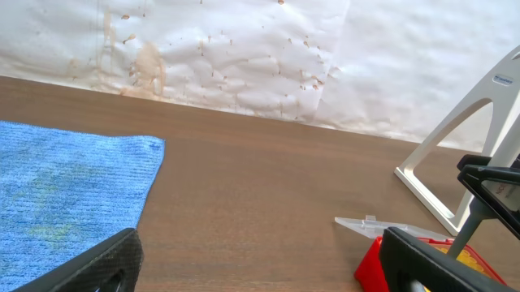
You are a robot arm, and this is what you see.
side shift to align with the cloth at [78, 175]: 24 centimetres to the left
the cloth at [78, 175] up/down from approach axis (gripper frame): 11 centimetres down
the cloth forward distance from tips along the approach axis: 20 centimetres
